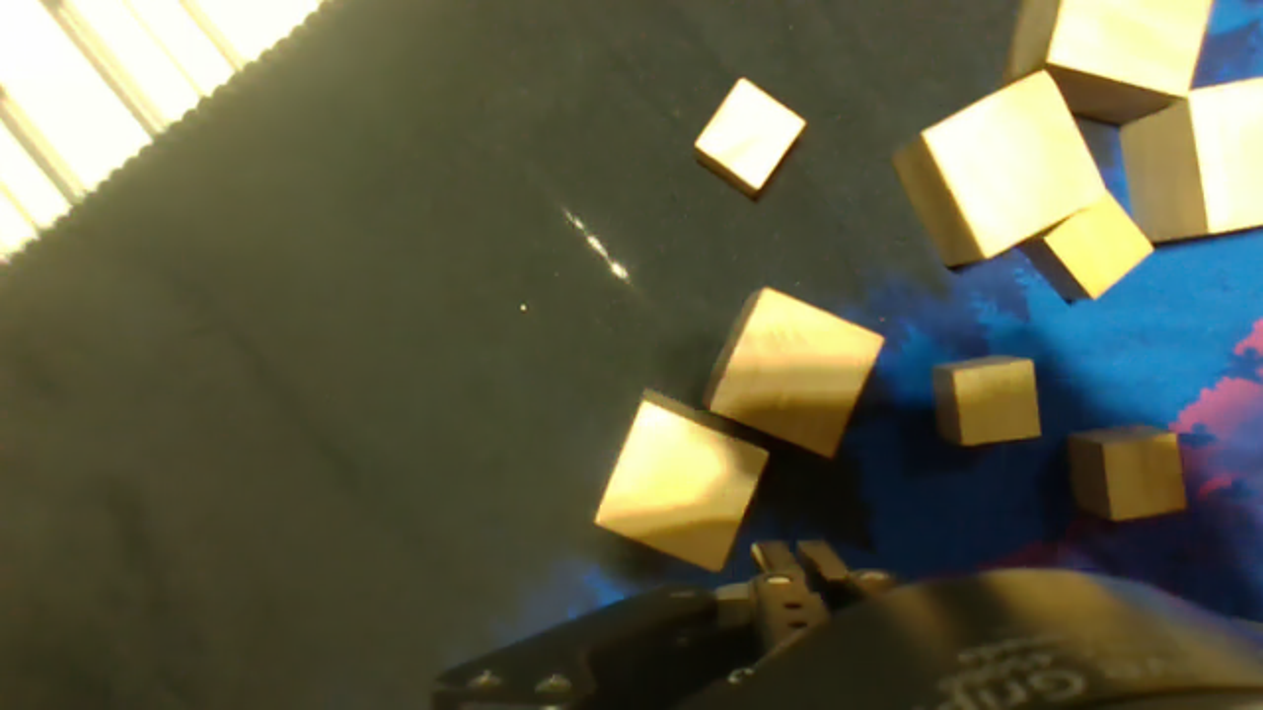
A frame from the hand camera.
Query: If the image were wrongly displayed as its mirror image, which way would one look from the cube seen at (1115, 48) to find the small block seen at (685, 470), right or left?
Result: right
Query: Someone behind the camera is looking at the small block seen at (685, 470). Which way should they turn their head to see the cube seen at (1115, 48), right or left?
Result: right
